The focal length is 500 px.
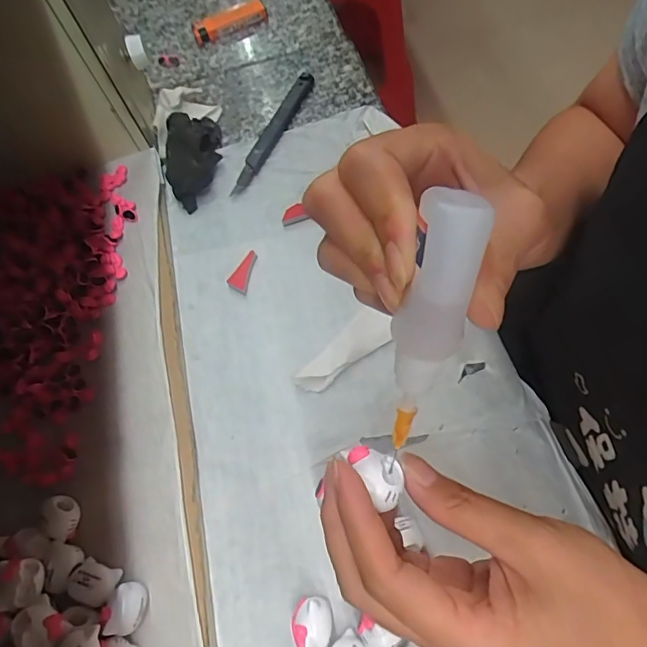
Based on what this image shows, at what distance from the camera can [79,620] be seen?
268 mm

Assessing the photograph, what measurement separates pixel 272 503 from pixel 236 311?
0.459ft

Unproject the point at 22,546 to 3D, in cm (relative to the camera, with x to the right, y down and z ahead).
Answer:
(-17.3, 12.9, 28.9)

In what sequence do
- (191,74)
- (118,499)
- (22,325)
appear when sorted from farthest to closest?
1. (191,74)
2. (22,325)
3. (118,499)

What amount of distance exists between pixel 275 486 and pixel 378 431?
73mm

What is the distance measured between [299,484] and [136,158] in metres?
0.306

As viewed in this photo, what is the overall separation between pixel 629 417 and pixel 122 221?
1.212 feet

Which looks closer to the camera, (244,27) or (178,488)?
(178,488)

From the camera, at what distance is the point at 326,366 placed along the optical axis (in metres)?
0.340

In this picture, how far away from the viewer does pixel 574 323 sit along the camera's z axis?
0.254 m

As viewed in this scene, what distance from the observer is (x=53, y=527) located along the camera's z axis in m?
0.292

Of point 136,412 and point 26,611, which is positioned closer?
point 26,611

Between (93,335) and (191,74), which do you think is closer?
(93,335)

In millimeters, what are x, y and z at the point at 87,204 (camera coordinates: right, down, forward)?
(-190, -96, 404)

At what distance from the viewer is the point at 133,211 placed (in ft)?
1.328

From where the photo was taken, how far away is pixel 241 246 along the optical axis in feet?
1.311

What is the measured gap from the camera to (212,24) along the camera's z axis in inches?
20.69

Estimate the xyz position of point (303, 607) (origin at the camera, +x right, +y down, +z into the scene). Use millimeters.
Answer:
(-11, 153, 271)

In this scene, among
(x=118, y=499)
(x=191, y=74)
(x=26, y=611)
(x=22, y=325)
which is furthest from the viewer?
(x=191, y=74)

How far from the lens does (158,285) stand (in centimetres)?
37.3

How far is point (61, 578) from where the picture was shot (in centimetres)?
28.1

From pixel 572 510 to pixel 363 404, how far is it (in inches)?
5.42

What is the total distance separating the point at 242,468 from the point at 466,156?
0.771ft
